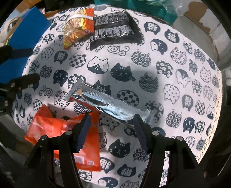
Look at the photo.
Q1. So how far away from us is the black packet at (114, 30) in this picture in centimeters?
A1. 14.3 centimetres

Q2. is the yellow-orange noodle packet at (76, 29) nearer to camera compared to the orange packet at (58, 127)
A2. No

Q3. Any idea how far the orange packet at (58, 127) is from the point at (99, 74) in centimeters?
A3. 11.8 centimetres

Q4. Estimate how far from the lens the silver foil packet at (104, 101) is. [centimeters]
A4. 13.4 centimetres

